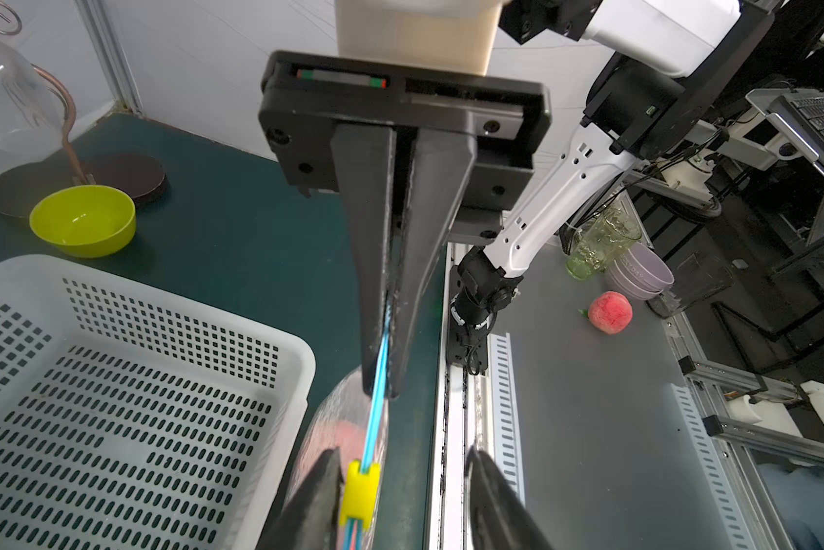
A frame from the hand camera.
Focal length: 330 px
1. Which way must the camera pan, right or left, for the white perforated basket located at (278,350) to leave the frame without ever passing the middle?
Right
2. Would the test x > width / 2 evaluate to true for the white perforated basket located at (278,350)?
No
